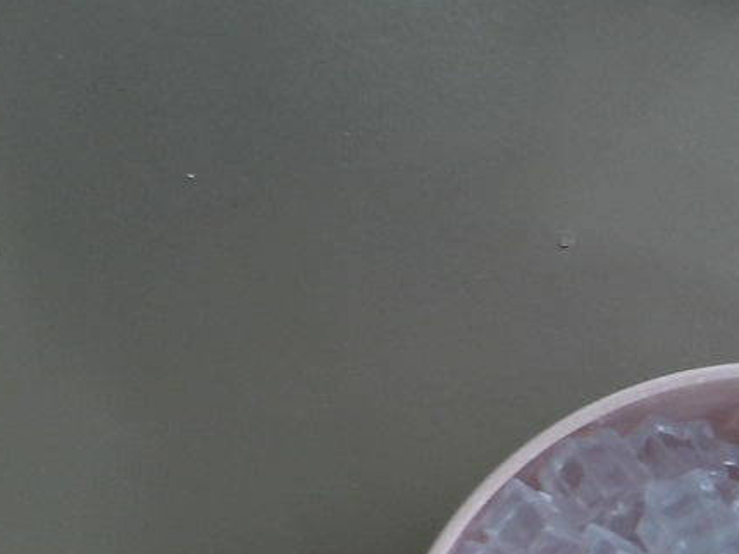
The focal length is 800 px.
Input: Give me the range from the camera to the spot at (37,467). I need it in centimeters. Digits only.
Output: 30.0
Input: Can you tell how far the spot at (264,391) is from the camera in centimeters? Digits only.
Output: 29.7
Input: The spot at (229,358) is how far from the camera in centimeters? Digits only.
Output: 29.9
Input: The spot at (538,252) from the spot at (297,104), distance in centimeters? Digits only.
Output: 10.7
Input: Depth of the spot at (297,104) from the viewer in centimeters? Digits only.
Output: 30.5
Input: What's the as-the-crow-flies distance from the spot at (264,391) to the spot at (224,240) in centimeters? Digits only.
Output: 5.9
